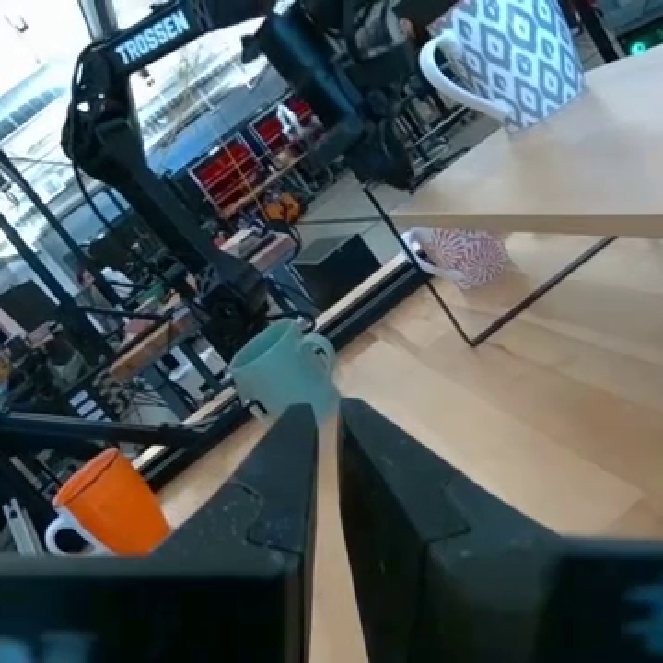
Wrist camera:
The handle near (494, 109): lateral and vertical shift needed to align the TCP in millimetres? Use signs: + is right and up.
+169, +55
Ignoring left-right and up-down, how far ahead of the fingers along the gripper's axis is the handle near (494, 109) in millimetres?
401
